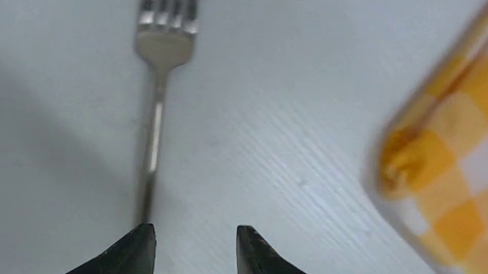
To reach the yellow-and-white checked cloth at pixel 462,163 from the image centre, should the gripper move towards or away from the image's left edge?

away from

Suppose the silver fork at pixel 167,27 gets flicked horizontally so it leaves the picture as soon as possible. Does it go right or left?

left

